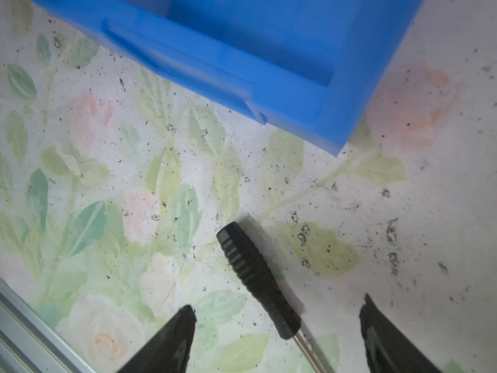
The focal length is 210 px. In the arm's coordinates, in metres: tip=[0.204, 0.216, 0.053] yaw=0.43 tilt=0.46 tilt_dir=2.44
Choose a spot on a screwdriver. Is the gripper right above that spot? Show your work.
Screwdriver: pixel (256, 278)
Spot straight below the gripper: (290, 274)
Error right in the picture ~ -0.018 m
Error up in the picture ~ 0.004 m
Picture right, in the arm's axes = (cos(yaw), sin(yaw)) = (cos(0.43), sin(0.43)) = (0.909, 0.417)
Picture up, in the arm's axes = (-sin(yaw), cos(yaw)) = (-0.417, 0.909)
Move = error right * picture right + error up * picture up = -0.018 * (0.909, 0.417) + 0.004 * (-0.417, 0.909) = (-0.018, -0.004) m
Goal = tip + move = (0.204, 0.216) + (-0.018, -0.004) = (0.186, 0.212) m
Distance to move = sqrt((-0.018)**2 + (-0.004)**2) = 0.018 m
Lined up (within 0.02 m)? 0.018 < 0.02, so yes
